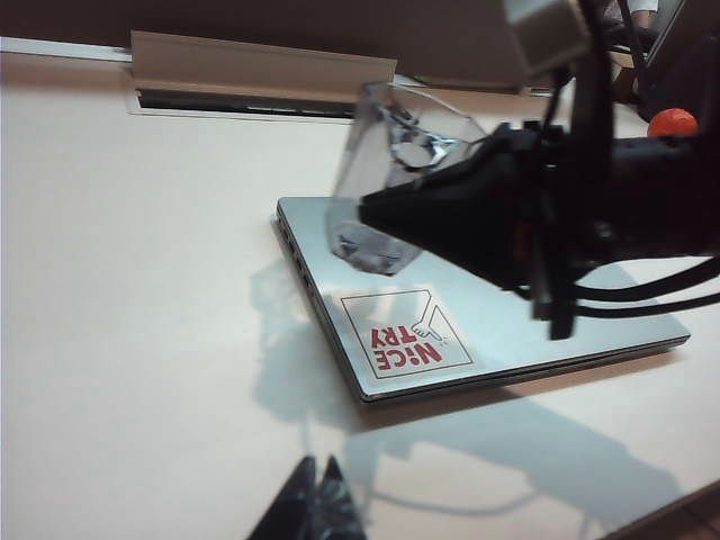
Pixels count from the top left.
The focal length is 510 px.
Prompt: Depth reading at the surface at [563, 425]? Roughly is fine.
Response: ~36 cm

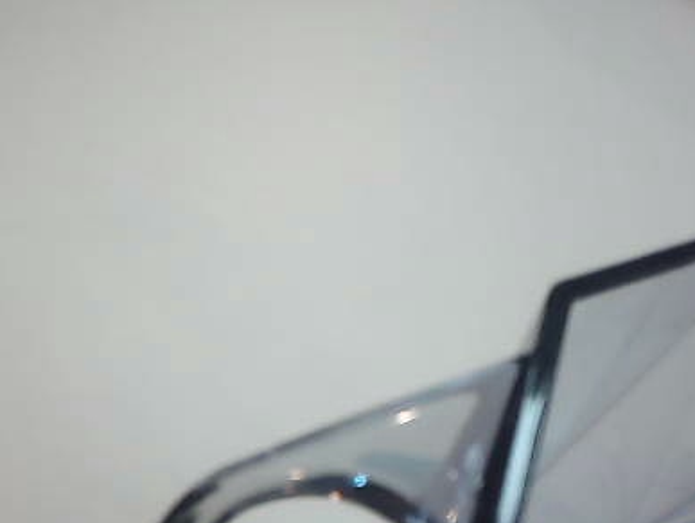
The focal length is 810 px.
Prompt: Depth reading at the surface at [273, 83]? Roughly is fine.
Response: ~41 cm

